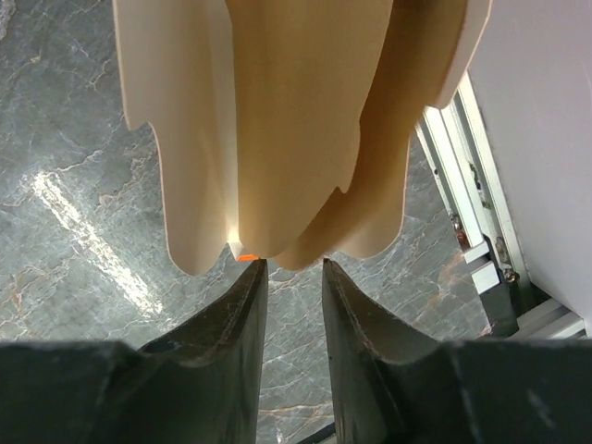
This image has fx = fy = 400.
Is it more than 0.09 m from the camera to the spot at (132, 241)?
Yes

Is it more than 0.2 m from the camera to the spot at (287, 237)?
No

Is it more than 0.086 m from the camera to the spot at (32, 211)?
Yes

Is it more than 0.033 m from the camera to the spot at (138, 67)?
Yes

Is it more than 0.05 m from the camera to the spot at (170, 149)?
Yes

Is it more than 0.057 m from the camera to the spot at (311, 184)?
Yes

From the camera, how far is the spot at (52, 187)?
Approx. 0.181 m

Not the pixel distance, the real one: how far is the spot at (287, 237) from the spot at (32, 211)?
Approx. 0.130 m

